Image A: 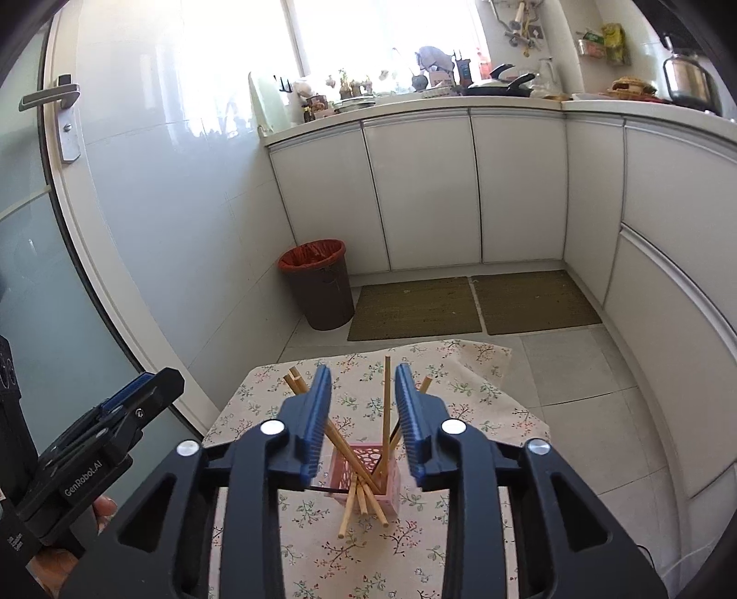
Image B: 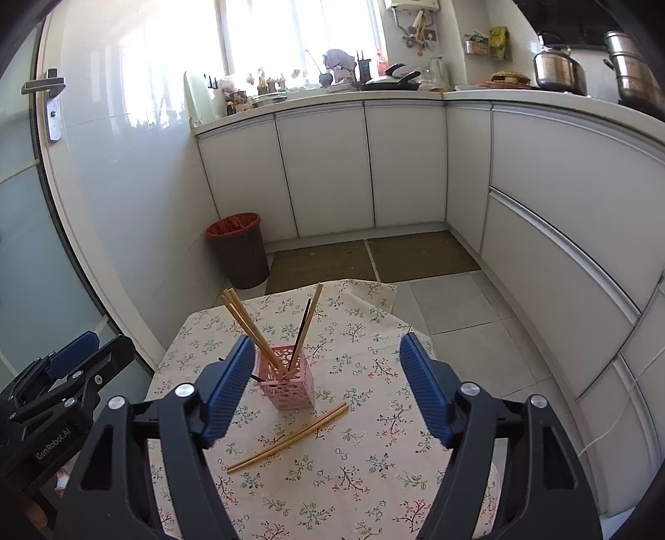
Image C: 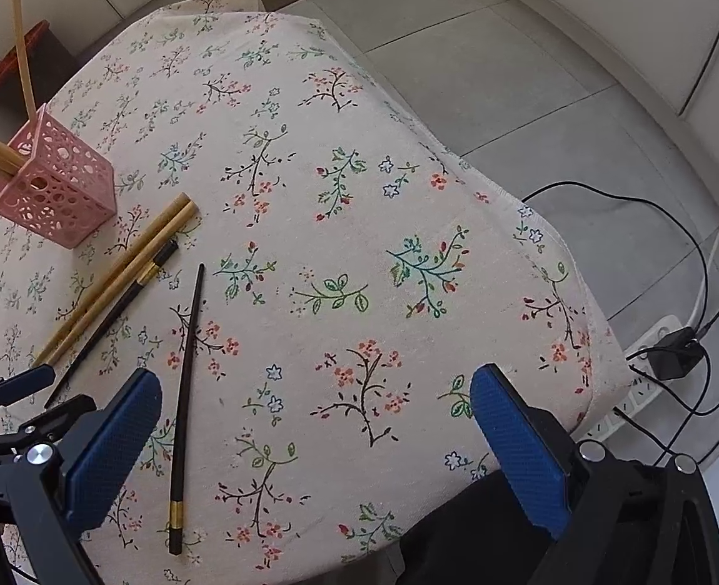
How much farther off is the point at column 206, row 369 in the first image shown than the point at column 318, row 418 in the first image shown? 0.578 metres
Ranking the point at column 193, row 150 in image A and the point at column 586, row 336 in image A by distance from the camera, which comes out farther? The point at column 586, row 336 in image A
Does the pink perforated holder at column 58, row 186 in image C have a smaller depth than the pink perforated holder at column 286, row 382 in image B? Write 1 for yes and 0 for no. 1
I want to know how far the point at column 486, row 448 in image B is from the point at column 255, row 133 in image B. 1.251 metres
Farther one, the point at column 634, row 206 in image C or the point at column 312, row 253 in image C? The point at column 634, row 206 in image C
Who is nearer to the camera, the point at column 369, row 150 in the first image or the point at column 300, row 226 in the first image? The point at column 369, row 150 in the first image
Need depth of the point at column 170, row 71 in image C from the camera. 0.325 metres
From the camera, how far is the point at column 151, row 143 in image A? 0.466 metres
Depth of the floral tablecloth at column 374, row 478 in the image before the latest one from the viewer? 0.283 metres
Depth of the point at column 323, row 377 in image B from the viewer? 0.453 metres
